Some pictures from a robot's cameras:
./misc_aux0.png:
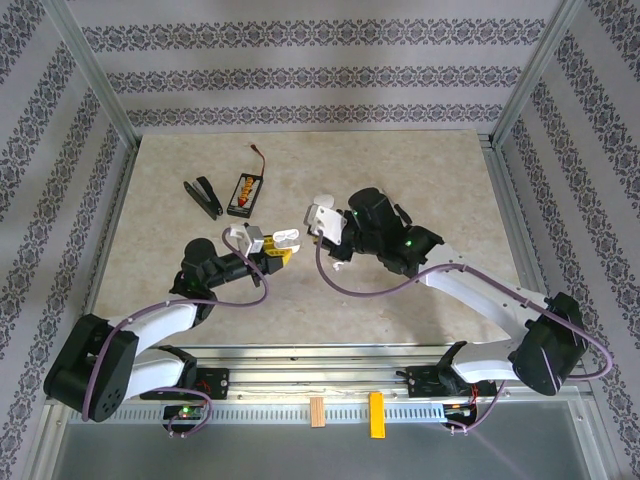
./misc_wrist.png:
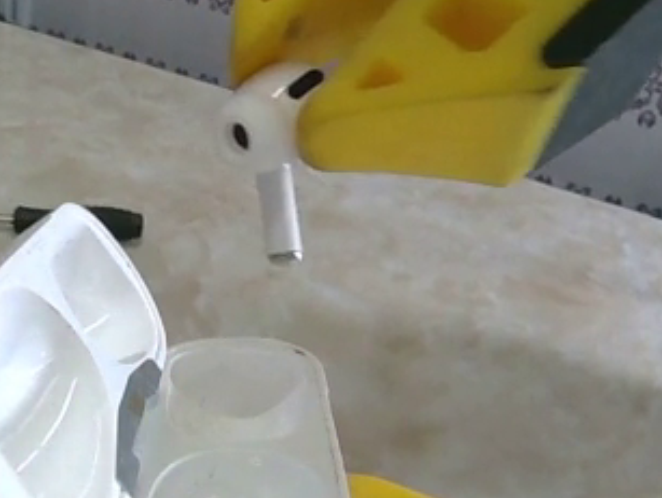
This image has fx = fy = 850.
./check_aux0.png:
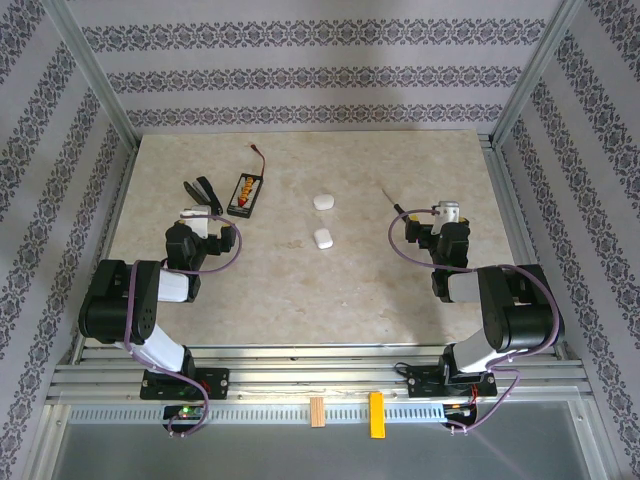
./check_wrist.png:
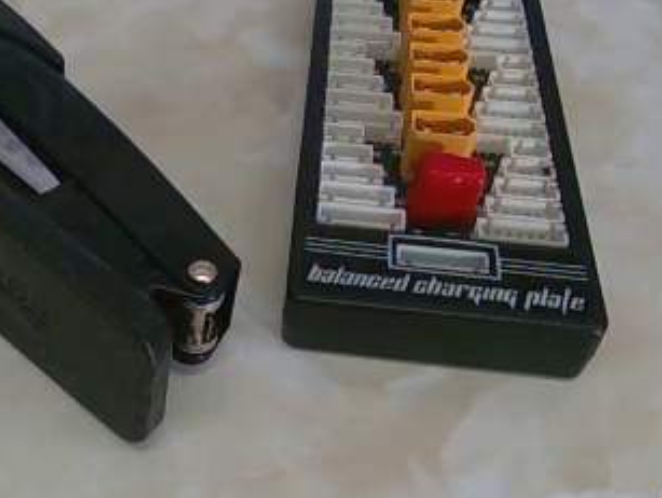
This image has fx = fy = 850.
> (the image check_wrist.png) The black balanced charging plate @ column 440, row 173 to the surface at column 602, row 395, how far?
About 60 mm.
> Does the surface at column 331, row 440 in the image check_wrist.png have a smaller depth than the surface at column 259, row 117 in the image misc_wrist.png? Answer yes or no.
No.
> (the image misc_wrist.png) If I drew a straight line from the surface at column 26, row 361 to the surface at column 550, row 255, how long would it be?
About 539 mm.
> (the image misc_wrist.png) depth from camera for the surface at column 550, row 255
About 581 mm.
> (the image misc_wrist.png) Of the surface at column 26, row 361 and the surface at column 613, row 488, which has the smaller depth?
The surface at column 26, row 361.
